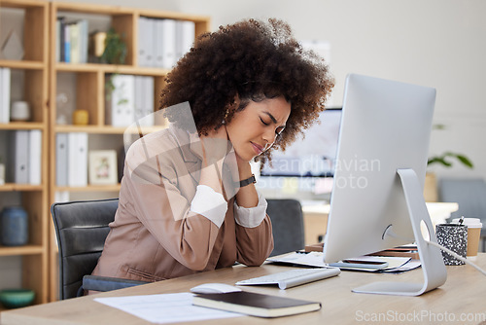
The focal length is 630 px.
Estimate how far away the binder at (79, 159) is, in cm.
380.5
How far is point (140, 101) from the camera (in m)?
4.01
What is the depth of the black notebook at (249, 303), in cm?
110.7
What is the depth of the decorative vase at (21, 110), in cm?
371.9
